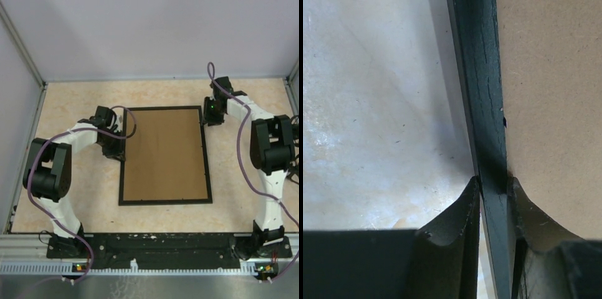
From where the picture was taken, the black rail near (478, 74) is about 4 inches away.
From the lens, the spot at (490, 169) is about 5 inches away.
From the viewpoint of this photo, the spot at (505, 70) is 5 inches away.
Of the spot at (312, 151) and the spot at (475, 48), the camera is farther from the spot at (312, 151).
The distance of the spot at (495, 182) from the spot at (584, 72) is about 3 inches.
The direct distance between the black rail near (478, 74) and the spot at (490, 169) works out to 2 inches.
Along the camera's viewing axis, the spot at (495, 182) is 6 inches out.
